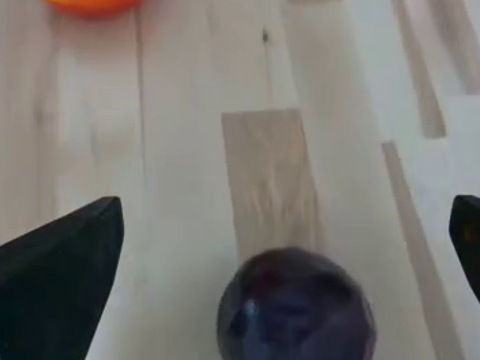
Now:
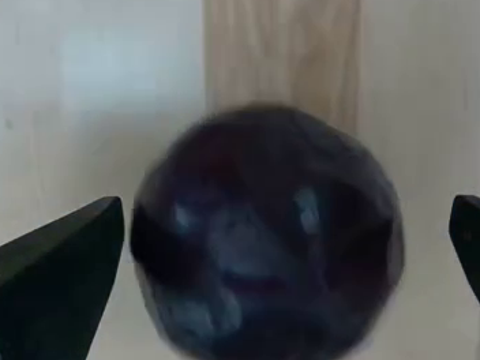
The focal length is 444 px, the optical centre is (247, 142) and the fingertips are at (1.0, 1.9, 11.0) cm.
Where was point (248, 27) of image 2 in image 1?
[258, 215]
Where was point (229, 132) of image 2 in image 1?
[267, 254]
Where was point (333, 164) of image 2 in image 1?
[330, 268]
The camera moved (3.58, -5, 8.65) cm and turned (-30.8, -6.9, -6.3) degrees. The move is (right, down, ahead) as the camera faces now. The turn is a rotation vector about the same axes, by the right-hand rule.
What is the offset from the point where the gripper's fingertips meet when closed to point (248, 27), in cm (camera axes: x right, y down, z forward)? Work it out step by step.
Match in image 1: (258, 215)
Lens distortion: small
With the camera's turn undone = (258, 215) rotated by (30.8, 6.9, 6.3) degrees = (321, -29)
Shift in x = 321 − 248 = 73 px
Pixels from centre = 321 − 247 = 74 px
Depth = (focal length × move right − pixels from centre × move ahead) ÷ shift = (444 × 3.58 − 74 × 8.65) ÷ 73 = (1589.52 − 640.1) ÷ 73 = 949.42 ÷ 73 = 13.0 cm
Right of the camera = (x − centre x) × depth ÷ focal length = (248 − 247) × 13.0 ÷ 444 = 0.0 cm
Down from the camera = (y − centre y) × depth ÷ focal length = (27 − 142) × 13.0 ÷ 444 = -3.4 cm
From the fingertips = (right, down, depth) − fingertips = (0.0, -3.4, 13.0) − (1.0, 1.9, 11.0) = (-1.0, -5.3, 2.0) cm
Between the fingers? no
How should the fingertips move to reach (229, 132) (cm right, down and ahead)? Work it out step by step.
Match in image 1: (267, 254)
Lens distortion: small
With the camera's turn undone = (267, 254) rotated by (30.8, 6.9, 6.3) degrees = (324, 14)
Shift in y = 14 − 132 = -118 px
Pixels from centre = 14 − 142 = -128 px
Depth = (focal length × move down − pixels from centre × move ahead) ÷ shift = (444 × (-5) − (-128) × 8.65) ÷ (-118) = (-2220 − (-1107.2)) ÷ (-118) = -1112.8 ÷ (-118) = 9.4 cm
Right of the camera = (x − centre x) × depth ÷ focal length = (229 − 247) × 9.4 ÷ 444 = -0.4 cm
Down from the camera = (y − centre y) × depth ÷ focal length = (132 − 142) × 9.4 ÷ 444 = -0.2 cm
From the fingertips = (right, down, depth) − fingertips = (-0.4, -0.2, 9.4) − (1.0, 1.9, 11.0) = (-1.4, -2.1, -1.6) cm
Between the fingers? no
